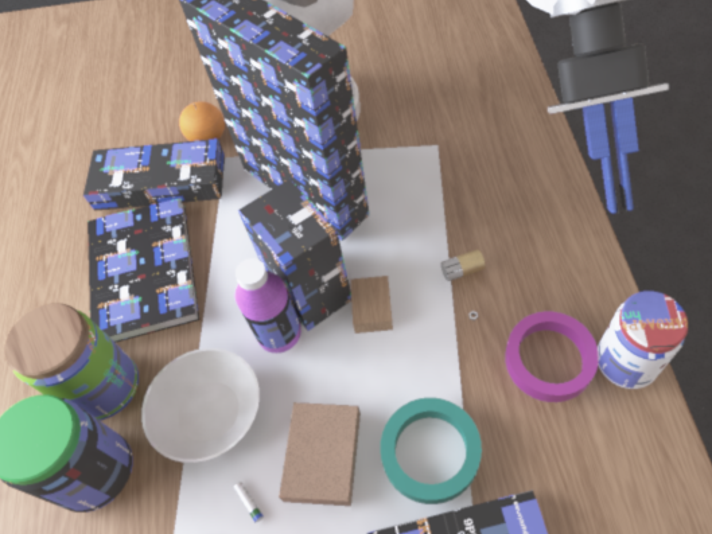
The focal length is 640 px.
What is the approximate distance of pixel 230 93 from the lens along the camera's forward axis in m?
0.765

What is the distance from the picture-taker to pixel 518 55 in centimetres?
100.1

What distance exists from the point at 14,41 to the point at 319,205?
27.20 inches

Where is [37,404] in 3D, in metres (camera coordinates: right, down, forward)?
(-0.298, 0.128, 0.632)

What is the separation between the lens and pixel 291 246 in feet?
2.179

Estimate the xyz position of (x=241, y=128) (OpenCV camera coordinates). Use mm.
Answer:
(-144, -176, 821)

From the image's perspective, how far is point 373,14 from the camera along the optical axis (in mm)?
1083

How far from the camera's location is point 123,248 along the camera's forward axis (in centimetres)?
85.9

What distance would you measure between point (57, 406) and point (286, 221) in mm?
278

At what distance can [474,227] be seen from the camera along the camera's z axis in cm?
84.4

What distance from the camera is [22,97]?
3.452 ft

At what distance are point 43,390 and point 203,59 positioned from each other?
396 millimetres

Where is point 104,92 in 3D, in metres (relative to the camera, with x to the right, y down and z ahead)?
(-0.397, -0.278, 1.042)

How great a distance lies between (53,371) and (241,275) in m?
0.199

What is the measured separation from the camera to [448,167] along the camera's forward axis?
0.900m

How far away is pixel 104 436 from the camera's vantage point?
0.670 metres
